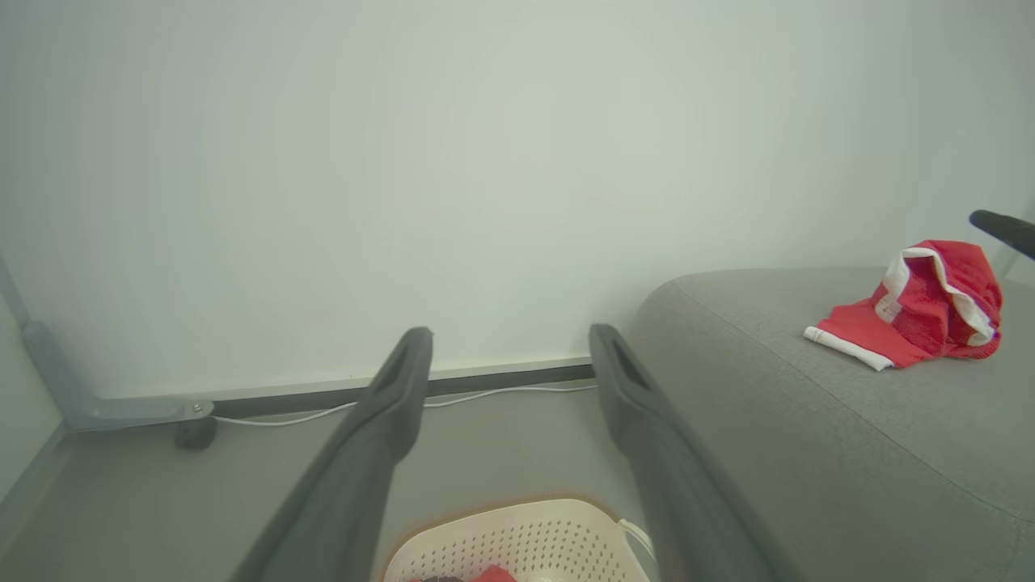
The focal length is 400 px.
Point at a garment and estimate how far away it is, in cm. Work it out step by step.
Position in the image: (923, 304)
Edges: (895, 256), (908, 366)
Size in the image = √((908 - 895)² + (366 - 256)²) = 111 px
Real size ≈ 13.5 cm
Distance from the camera = focal length × real size / size in the image = 400 × 13.5 / 111 = 48.6 cm
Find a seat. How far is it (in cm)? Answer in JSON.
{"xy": [809, 419], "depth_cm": 45.3}
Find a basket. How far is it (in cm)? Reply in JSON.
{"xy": [517, 525], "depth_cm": 50.4}
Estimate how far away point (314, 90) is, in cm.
52.2
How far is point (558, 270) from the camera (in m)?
0.798
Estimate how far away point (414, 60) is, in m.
0.539
